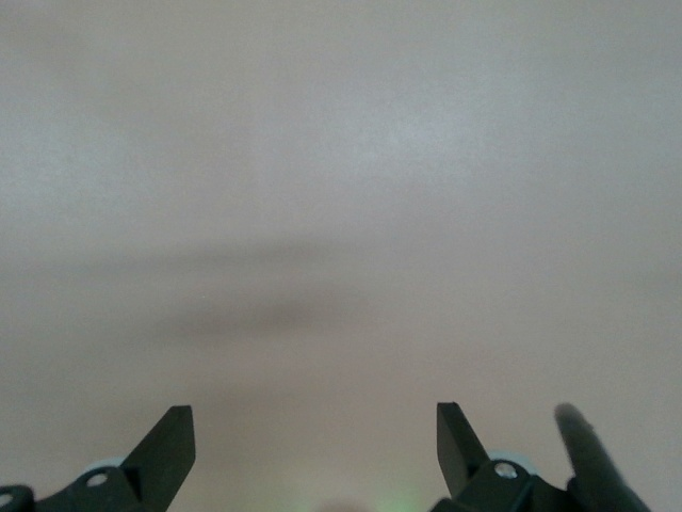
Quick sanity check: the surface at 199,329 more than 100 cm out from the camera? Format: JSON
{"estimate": false}

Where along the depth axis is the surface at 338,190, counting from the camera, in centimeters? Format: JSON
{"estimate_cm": 60.0}

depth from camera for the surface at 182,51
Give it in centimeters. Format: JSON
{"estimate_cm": 56.9}

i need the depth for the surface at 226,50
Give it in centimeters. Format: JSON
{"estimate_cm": 56.8}

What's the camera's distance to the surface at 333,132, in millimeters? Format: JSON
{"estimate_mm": 586}

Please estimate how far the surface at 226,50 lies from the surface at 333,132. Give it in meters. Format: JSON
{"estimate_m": 0.185}

